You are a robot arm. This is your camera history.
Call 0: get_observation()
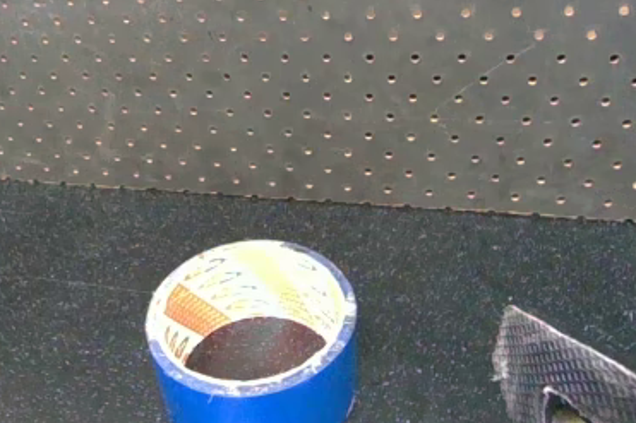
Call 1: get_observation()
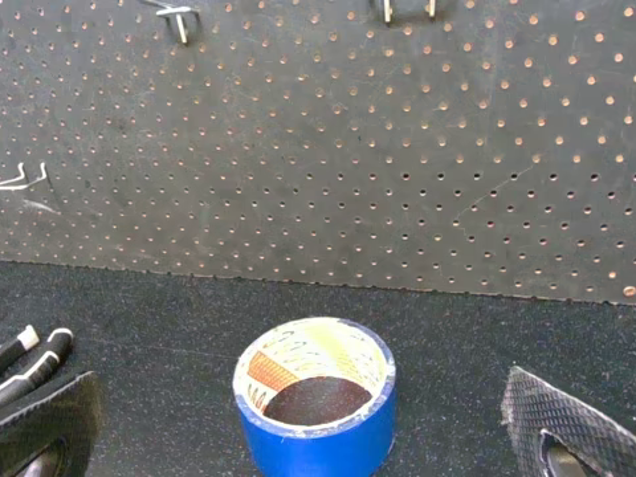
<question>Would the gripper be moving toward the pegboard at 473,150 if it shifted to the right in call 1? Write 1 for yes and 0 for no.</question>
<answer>1</answer>
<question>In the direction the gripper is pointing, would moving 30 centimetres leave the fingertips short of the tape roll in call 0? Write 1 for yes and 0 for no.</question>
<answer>0</answer>
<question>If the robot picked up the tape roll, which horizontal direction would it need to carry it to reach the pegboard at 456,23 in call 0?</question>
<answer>right</answer>
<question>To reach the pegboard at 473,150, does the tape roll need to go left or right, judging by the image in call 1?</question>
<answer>right</answer>
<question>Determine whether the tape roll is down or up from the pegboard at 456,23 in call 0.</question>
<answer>down</answer>
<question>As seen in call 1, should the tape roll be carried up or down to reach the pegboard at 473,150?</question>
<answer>up</answer>
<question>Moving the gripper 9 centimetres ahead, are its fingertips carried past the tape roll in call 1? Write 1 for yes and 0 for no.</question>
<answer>0</answer>
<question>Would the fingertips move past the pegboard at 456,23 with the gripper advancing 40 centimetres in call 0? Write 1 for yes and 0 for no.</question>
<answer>1</answer>
